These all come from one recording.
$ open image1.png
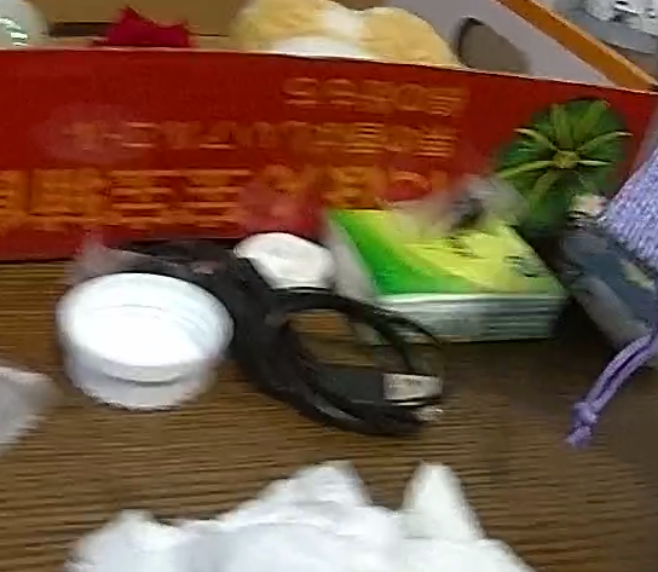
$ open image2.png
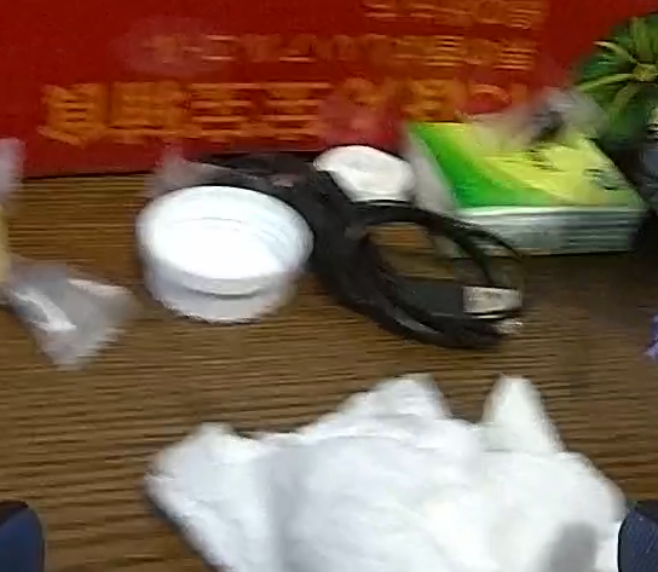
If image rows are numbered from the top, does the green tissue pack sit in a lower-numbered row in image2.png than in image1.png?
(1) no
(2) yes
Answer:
2
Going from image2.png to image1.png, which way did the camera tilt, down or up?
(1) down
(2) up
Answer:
2
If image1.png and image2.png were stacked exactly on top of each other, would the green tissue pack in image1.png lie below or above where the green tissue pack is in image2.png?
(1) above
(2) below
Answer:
2
